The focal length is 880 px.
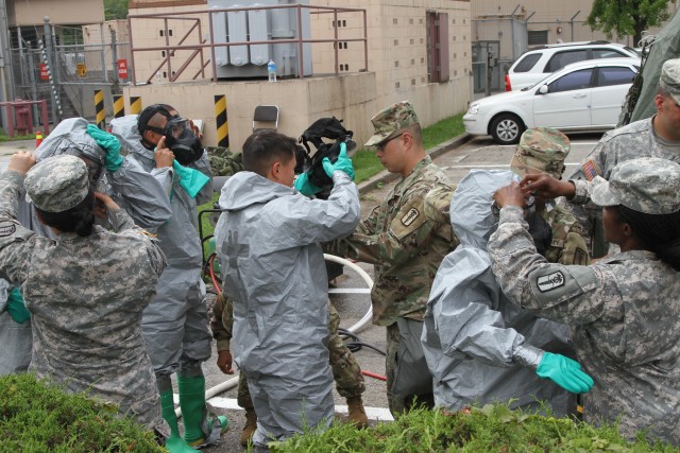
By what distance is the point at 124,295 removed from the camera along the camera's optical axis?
3641 mm

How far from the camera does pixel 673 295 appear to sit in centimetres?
308

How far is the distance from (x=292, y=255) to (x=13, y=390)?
139 cm

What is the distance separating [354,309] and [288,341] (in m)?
3.95

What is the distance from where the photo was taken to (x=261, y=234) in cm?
409

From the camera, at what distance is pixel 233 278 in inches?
168

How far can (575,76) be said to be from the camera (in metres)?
17.1

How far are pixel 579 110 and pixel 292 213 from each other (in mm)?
14133

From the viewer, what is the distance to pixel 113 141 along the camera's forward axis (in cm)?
440

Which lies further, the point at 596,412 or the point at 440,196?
the point at 440,196

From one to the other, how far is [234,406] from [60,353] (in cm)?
234

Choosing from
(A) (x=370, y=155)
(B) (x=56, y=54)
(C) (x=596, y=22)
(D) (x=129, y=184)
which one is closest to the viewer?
(D) (x=129, y=184)

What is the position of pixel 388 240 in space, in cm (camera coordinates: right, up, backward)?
(23, -7, -428)

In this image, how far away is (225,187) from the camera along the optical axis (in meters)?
4.28

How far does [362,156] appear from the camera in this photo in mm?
16234

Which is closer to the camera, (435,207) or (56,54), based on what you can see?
(435,207)

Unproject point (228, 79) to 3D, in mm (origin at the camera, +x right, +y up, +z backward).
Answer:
(-1924, 2559, -15328)

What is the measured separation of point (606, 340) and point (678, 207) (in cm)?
52

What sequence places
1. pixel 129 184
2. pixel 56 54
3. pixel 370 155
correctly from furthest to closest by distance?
pixel 56 54 > pixel 370 155 > pixel 129 184

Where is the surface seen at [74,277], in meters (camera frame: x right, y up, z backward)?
(-1.08, -0.21, -3.60)

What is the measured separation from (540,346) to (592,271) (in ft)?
1.97

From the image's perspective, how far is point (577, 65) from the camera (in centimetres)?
1720

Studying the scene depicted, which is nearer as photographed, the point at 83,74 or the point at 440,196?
the point at 440,196
